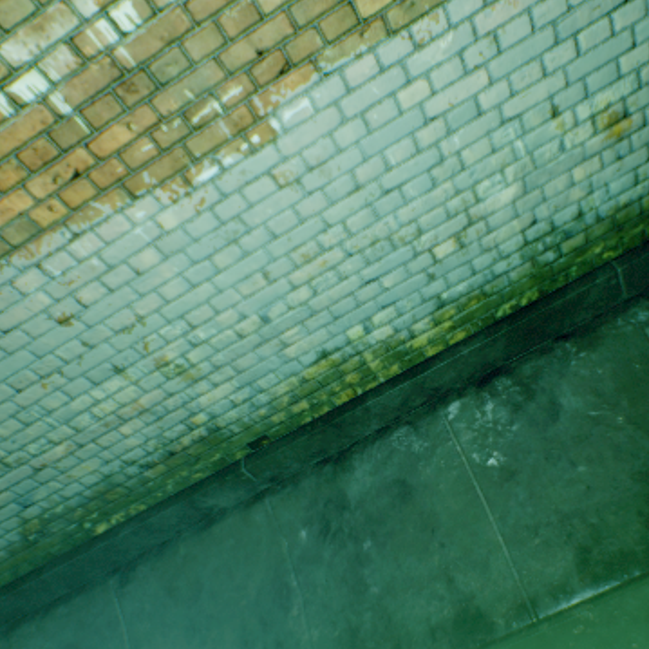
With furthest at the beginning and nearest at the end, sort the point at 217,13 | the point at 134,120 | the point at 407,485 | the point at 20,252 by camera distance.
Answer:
the point at 407,485, the point at 20,252, the point at 134,120, the point at 217,13

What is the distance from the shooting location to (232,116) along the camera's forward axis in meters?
2.57

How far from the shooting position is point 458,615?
109 inches

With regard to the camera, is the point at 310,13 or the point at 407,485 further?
the point at 407,485

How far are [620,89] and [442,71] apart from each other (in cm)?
86

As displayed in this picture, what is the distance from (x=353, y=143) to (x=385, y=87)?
26 cm

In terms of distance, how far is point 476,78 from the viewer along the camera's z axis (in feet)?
8.48

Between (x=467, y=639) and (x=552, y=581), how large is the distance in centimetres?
53

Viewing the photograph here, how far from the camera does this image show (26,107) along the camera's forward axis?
8.11 ft

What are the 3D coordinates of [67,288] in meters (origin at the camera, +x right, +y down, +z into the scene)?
(-1.15, -0.13, 2.92)

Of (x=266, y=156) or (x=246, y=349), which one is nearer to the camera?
(x=266, y=156)

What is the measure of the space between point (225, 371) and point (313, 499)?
97 centimetres

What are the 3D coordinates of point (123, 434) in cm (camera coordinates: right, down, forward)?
(-113, 66, 347)

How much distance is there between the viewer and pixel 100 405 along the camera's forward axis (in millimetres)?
3332

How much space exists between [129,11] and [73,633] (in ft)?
12.0

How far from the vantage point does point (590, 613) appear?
2.54 meters

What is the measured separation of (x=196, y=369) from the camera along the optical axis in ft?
10.7

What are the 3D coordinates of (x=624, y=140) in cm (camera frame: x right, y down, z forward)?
(147, -88, 280)

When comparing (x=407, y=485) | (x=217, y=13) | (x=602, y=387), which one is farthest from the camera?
(x=407, y=485)

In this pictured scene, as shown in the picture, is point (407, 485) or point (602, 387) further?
point (407, 485)

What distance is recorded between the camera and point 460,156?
277cm

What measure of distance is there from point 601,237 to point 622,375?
77 cm

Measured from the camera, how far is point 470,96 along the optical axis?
263cm
